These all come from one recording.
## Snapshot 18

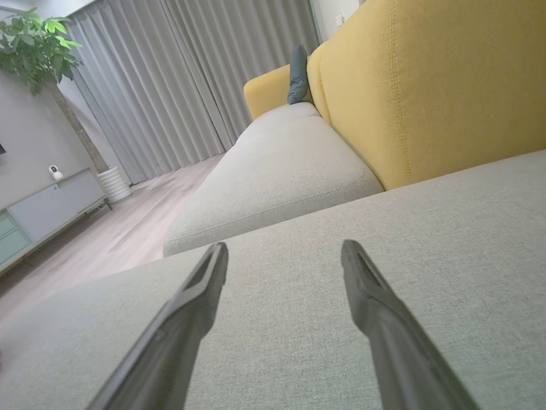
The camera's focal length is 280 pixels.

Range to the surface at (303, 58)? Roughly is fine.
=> The camera is 229 cm from the surface at (303, 58).
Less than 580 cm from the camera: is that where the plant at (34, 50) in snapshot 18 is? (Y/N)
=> Y
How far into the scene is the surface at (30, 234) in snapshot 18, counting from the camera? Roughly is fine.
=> The camera is 217 cm from the surface at (30, 234) in snapshot 18.
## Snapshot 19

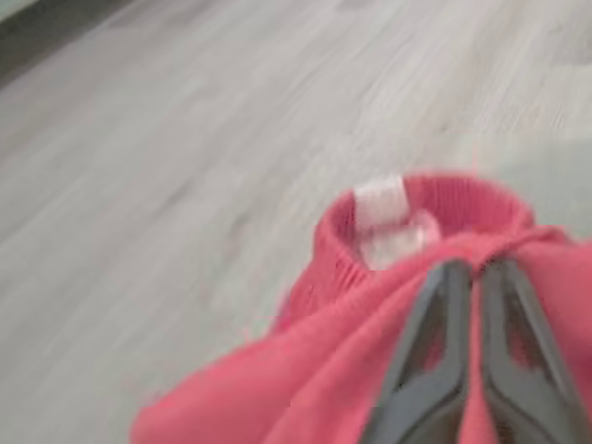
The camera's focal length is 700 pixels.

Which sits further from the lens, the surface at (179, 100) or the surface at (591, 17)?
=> That's the surface at (179, 100).
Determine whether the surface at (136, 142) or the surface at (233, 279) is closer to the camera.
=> The surface at (233, 279), it seems.
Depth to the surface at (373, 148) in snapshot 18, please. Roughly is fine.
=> I'd say 67 cm.
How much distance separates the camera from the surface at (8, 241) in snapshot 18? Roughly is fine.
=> I'd estimate 200 cm.
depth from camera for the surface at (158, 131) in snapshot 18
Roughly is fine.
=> Estimated at 385 cm.
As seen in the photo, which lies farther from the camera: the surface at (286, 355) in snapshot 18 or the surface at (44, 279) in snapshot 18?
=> That's the surface at (44, 279) in snapshot 18.
